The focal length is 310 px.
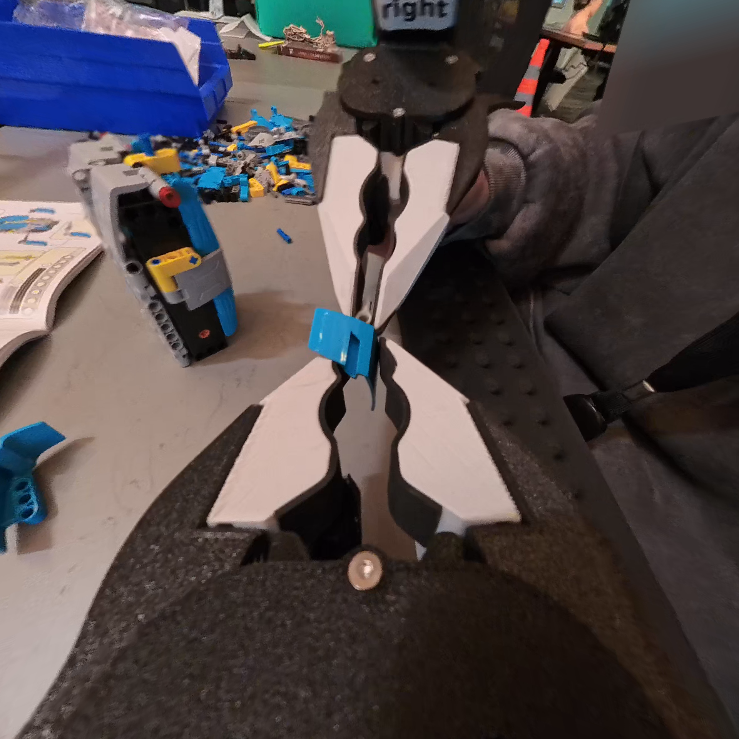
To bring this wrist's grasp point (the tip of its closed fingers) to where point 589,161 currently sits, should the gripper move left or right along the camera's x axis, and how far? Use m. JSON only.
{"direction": "right", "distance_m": 0.184}

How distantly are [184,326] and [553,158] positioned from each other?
0.966 ft

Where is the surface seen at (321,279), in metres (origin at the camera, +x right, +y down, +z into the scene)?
(-0.044, -0.083, 0.286)

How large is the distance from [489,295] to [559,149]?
0.120 metres

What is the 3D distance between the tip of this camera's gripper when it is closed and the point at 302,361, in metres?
0.088

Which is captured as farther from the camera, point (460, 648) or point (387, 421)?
point (387, 421)

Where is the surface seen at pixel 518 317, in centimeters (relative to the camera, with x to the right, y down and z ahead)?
(11.8, -4.1, 24.6)

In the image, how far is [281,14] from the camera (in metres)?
1.014

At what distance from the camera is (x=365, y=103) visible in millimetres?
160

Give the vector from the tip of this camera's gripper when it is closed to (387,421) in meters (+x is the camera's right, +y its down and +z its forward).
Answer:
(0.011, 0.048, 0.049)

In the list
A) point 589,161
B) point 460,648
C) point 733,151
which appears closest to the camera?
point 460,648

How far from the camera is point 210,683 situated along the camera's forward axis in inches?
1.58

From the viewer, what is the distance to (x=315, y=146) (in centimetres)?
16.1

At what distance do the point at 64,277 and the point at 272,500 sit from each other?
0.942ft

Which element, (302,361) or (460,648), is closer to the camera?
(460,648)

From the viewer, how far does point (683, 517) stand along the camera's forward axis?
193mm

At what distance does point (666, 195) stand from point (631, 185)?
79 millimetres

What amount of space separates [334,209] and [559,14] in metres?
4.932

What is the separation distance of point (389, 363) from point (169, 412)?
0.153 m

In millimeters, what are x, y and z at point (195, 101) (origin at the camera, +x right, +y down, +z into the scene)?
(-232, -358, 414)

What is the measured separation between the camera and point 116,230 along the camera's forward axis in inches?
5.49

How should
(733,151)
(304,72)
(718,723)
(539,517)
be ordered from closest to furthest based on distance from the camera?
(539,517)
(718,723)
(733,151)
(304,72)

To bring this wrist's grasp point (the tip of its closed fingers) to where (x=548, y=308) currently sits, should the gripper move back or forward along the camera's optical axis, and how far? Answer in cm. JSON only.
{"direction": "forward", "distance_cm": 15.0}

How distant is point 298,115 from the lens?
1.877 ft

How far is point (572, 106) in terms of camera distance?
316.5 cm

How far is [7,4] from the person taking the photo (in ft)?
1.424

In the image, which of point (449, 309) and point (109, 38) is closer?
point (449, 309)
